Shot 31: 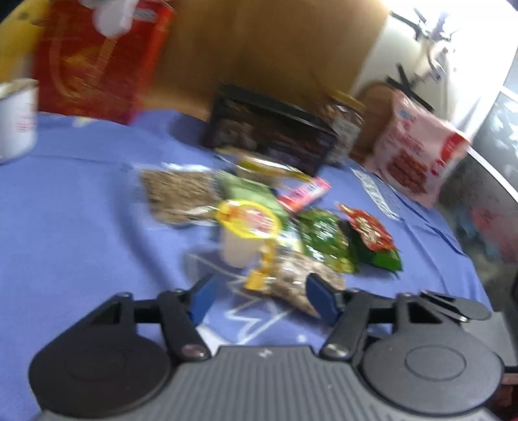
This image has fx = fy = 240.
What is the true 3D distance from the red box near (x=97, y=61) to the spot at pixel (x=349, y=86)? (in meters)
0.491m
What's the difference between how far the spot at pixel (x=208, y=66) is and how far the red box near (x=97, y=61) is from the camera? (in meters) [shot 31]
0.154m
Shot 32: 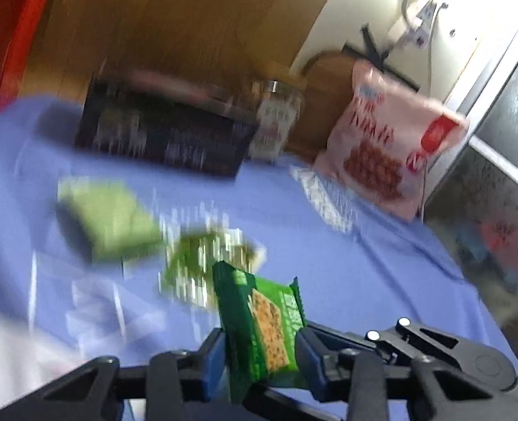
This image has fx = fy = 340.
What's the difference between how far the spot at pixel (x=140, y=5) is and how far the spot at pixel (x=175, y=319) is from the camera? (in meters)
0.207m
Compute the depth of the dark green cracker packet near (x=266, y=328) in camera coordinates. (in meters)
0.144m
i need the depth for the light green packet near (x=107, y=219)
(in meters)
0.223m
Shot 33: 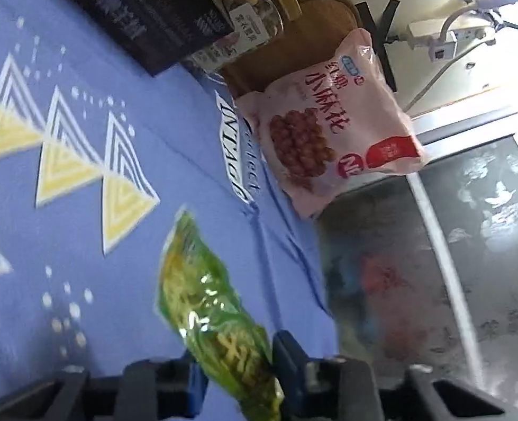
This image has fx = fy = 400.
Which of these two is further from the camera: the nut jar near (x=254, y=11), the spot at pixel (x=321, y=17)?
The spot at pixel (x=321, y=17)
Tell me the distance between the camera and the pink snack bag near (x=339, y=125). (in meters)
0.539m
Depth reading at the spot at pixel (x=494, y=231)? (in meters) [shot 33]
0.669m
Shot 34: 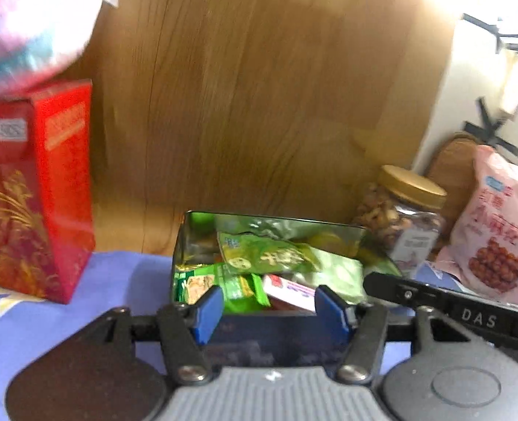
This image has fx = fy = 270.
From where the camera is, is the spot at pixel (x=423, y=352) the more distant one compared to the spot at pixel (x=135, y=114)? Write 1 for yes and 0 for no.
0
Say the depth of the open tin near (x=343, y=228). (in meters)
0.293m
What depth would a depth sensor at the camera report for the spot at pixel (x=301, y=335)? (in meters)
0.181m
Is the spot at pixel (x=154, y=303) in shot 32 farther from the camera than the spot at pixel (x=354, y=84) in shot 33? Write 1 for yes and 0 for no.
0
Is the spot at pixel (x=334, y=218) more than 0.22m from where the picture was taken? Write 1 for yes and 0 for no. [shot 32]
1
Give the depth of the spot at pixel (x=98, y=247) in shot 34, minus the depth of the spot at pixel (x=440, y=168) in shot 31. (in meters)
-0.165m
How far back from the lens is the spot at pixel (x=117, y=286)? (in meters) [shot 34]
0.241m
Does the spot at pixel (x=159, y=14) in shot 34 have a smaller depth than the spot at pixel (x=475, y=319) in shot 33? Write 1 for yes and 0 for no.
1
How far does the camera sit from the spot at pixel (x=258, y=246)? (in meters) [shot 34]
0.238m
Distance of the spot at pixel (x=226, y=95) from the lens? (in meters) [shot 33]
0.516m
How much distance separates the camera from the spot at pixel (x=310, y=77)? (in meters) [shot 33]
0.538m
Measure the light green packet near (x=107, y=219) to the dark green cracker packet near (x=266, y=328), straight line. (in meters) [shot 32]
0.145m
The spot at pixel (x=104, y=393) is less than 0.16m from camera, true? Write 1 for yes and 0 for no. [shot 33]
1
